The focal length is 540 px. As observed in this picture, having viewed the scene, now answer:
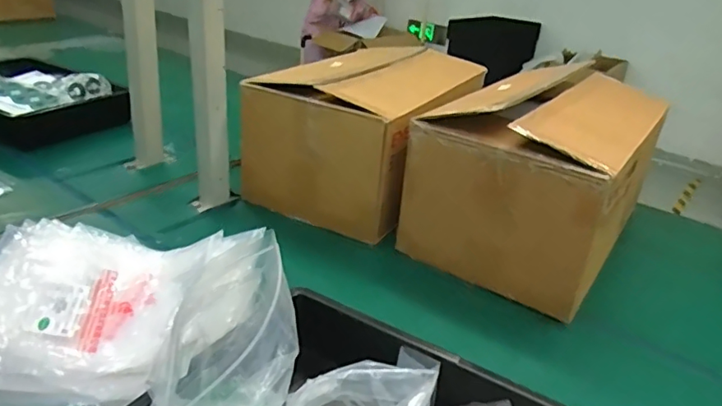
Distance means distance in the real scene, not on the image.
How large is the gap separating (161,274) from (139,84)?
1.413ft

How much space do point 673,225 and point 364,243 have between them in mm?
620

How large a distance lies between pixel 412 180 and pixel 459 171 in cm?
8.7

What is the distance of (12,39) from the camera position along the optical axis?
219.9cm

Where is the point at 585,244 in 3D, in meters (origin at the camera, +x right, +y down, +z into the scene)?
(0.294, 0.054, 0.712)

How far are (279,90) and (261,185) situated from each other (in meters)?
0.199

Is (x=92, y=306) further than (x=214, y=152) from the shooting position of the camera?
No

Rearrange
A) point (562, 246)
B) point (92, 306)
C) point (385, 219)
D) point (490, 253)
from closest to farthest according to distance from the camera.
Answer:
point (92, 306) < point (562, 246) < point (490, 253) < point (385, 219)

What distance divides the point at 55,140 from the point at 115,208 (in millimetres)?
462

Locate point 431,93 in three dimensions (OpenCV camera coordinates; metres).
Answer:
(0.130, -0.202, 1.001)

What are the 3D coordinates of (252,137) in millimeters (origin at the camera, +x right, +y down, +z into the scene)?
(-194, -117, 974)

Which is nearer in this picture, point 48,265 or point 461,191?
point 48,265

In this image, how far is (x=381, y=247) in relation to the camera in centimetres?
93.1

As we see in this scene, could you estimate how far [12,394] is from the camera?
55.8 centimetres

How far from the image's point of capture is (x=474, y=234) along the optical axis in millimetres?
802

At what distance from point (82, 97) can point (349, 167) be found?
708 millimetres

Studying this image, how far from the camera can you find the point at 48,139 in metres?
1.228

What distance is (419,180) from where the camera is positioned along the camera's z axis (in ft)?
2.737

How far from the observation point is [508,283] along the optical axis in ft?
2.642

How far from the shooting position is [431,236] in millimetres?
853

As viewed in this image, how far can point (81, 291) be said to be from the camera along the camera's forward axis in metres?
0.660

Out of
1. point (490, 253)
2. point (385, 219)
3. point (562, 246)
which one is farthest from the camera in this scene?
point (385, 219)

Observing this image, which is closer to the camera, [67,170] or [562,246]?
[562,246]
